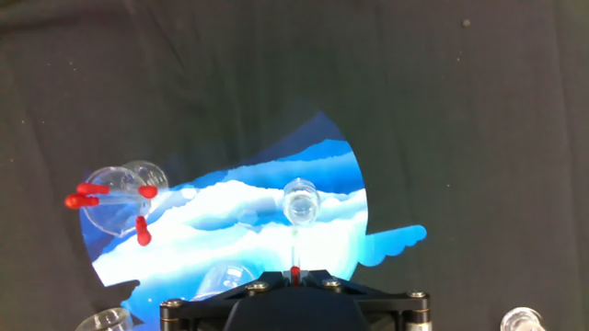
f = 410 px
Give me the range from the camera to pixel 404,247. 21.5 inches
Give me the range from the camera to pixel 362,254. 21.5 inches
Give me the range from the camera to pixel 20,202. 20.7 inches
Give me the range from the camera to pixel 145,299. 21.7 inches
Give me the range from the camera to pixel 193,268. 21.5 inches
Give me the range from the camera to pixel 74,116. 20.1 inches
